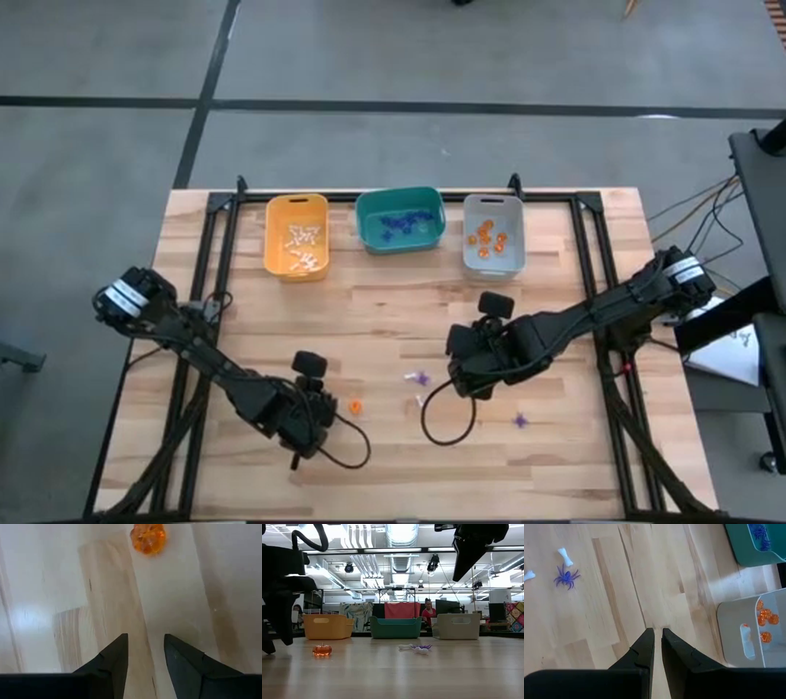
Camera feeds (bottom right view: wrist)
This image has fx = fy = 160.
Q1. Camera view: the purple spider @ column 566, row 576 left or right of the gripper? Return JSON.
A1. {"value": "left"}

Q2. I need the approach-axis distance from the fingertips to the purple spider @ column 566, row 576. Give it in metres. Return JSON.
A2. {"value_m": 0.117}

